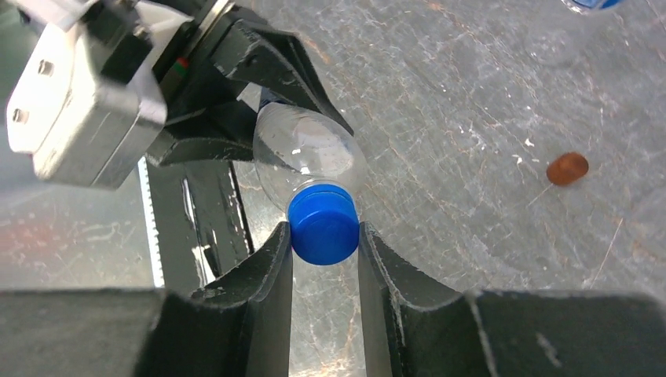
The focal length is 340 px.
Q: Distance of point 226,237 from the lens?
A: 0.420 m
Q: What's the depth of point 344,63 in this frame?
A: 0.465 m
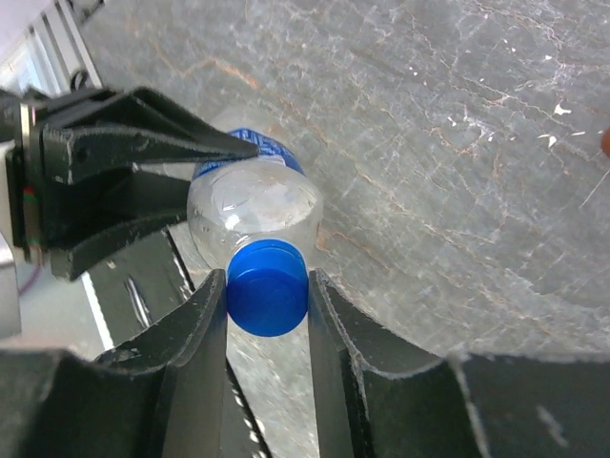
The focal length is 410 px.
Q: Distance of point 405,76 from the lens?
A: 0.379 m
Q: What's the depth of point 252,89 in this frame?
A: 0.436 m
